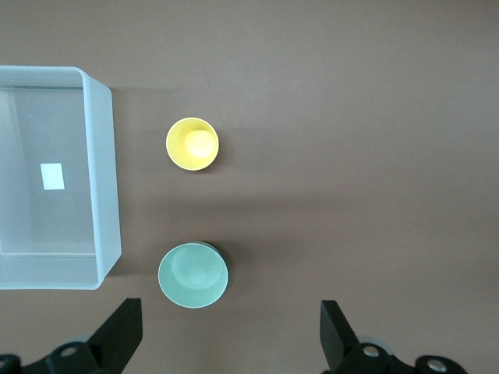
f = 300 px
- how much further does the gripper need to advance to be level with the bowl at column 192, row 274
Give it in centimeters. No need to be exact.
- 40 cm.
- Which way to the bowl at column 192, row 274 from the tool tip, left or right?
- Left.
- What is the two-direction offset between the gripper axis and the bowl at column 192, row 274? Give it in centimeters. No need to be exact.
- Left 10 cm, down 13 cm.
